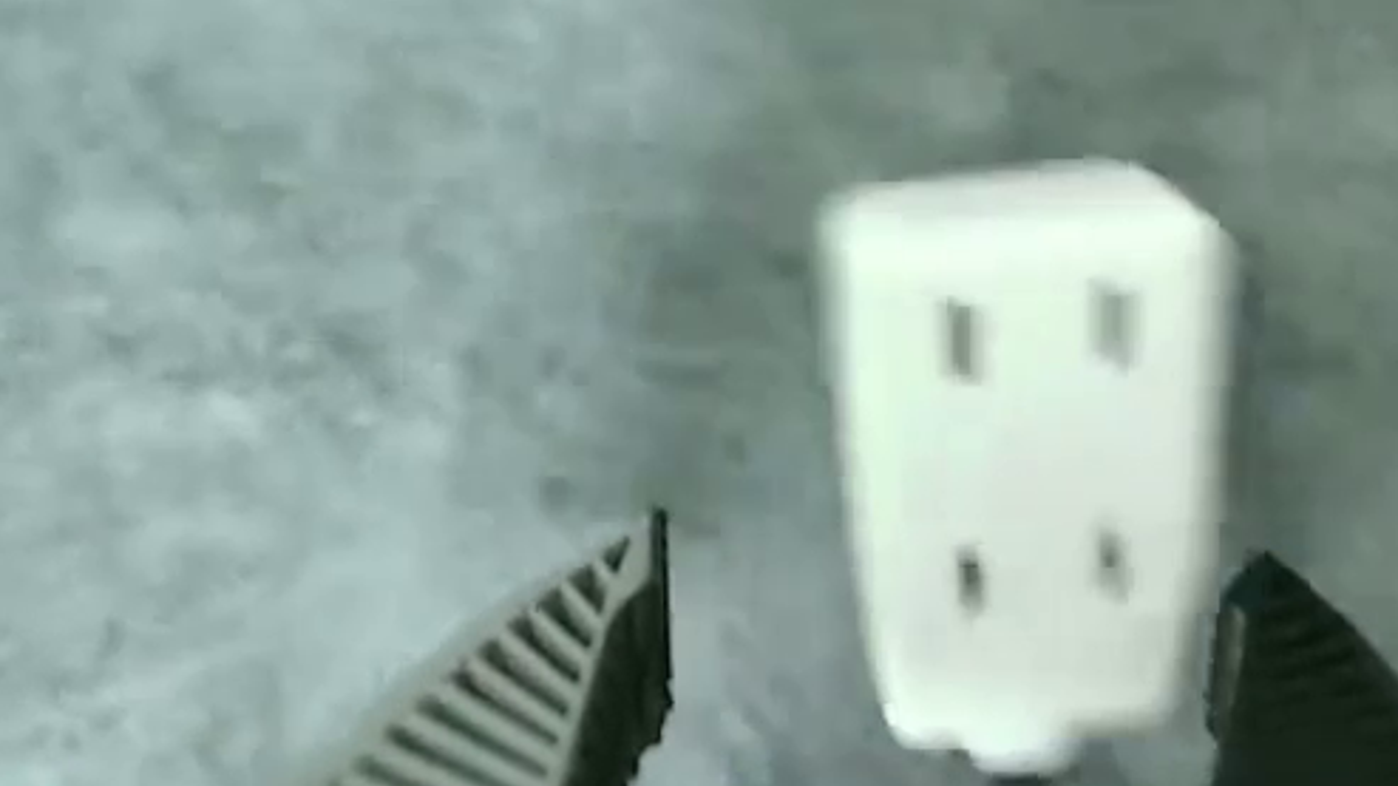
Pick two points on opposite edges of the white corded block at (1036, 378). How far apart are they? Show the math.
Physical size ≈ 5.1 cm
Endpoints: (1023, 168), (1061, 763)
Size in pixels = sqrt((1061 - 1023)^2 + (763 - 168)^2) = 596 px
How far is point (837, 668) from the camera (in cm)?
12.3
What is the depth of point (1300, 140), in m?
0.107
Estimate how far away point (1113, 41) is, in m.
0.104
